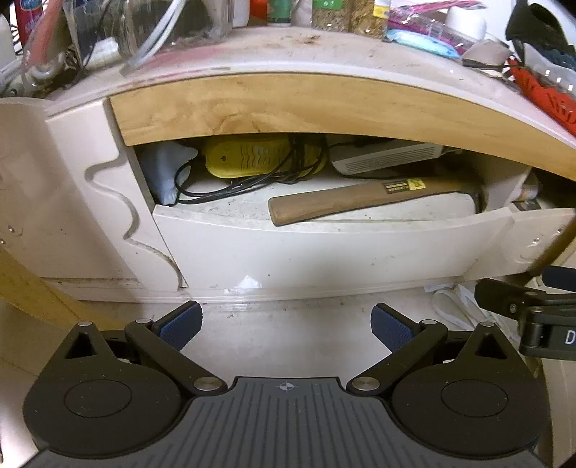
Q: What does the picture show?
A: A gripper is in front of a pale curved workbench with a cluttered top and an open compartment holding cables and a brown handle-like object.
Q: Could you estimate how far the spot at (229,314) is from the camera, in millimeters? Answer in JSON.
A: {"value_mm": 423}
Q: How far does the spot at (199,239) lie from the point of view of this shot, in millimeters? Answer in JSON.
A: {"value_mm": 281}
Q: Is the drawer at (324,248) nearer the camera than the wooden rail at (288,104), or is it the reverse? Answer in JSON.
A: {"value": "wooden rail"}
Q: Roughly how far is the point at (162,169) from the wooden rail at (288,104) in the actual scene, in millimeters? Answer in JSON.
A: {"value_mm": 172}
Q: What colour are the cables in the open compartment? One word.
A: Black
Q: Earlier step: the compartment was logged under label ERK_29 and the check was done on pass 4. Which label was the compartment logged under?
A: The compartment was logged under label ERK_29.
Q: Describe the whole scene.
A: A pale bench with a wooden front edge has bags, jars and other clutter on top. Below the edge, an open compartment holds a yellow object, black cables, a vented box and a long brown object. The dark jaws of a gripper are at the bottom of the view.
